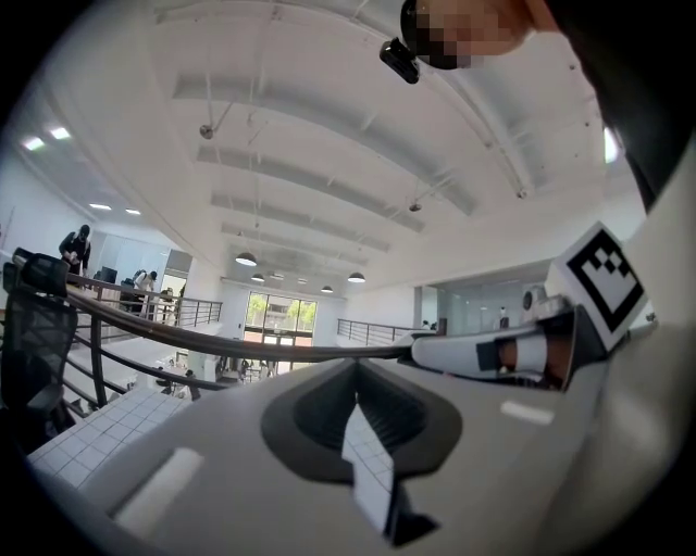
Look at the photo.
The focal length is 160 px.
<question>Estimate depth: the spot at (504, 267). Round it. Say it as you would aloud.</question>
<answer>nine feet</answer>
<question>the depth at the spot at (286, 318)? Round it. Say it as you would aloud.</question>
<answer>nineteen feet</answer>
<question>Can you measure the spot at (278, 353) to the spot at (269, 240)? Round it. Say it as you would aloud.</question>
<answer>sixteen feet</answer>
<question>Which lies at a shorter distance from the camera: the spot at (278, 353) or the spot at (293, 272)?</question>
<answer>the spot at (278, 353)</answer>
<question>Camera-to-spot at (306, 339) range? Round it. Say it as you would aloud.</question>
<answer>nineteen feet</answer>
